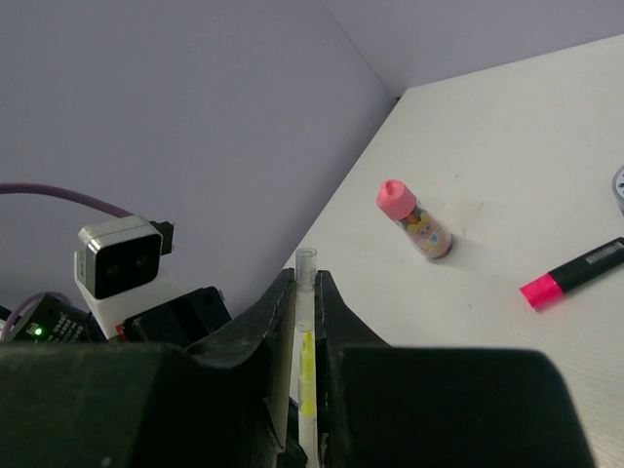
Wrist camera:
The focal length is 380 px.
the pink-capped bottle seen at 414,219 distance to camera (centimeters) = 47.4
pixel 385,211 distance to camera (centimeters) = 47.0
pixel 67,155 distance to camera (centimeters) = 61.8
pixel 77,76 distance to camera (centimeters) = 61.2
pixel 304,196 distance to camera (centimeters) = 85.4
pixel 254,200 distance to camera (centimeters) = 79.5
